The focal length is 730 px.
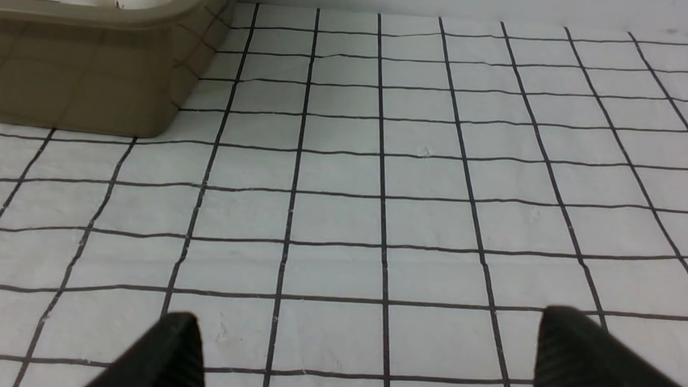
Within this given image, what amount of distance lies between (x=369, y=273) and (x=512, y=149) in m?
0.139

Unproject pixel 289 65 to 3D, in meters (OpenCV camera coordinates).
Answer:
(-0.038, -0.089, 0.503)

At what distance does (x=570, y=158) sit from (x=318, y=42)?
20.6 cm

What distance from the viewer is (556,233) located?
0.370 m

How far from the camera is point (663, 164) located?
0.425 meters

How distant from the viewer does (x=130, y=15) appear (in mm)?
351

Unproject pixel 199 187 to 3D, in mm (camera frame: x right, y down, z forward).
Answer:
(-76, -3, 389)

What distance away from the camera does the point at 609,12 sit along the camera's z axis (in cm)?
55.9

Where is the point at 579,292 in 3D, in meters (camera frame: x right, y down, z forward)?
(0.108, 0.045, 0.339)

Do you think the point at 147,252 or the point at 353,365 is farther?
the point at 147,252

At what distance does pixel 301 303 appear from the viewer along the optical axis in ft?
1.068

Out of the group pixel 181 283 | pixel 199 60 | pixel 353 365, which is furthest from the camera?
pixel 199 60

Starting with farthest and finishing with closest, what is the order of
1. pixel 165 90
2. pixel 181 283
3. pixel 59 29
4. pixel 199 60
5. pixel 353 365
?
1. pixel 199 60
2. pixel 165 90
3. pixel 59 29
4. pixel 181 283
5. pixel 353 365

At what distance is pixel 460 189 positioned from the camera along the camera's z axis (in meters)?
0.397

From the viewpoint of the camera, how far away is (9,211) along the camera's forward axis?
0.367m

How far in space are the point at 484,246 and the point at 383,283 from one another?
0.058 m

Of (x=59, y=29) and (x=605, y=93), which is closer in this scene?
(x=59, y=29)

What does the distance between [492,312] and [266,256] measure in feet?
0.351

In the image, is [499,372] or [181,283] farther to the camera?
[181,283]

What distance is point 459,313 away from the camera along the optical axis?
0.324m

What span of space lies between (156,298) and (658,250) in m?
0.242

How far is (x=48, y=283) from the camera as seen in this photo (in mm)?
329

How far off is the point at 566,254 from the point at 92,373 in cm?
22.1
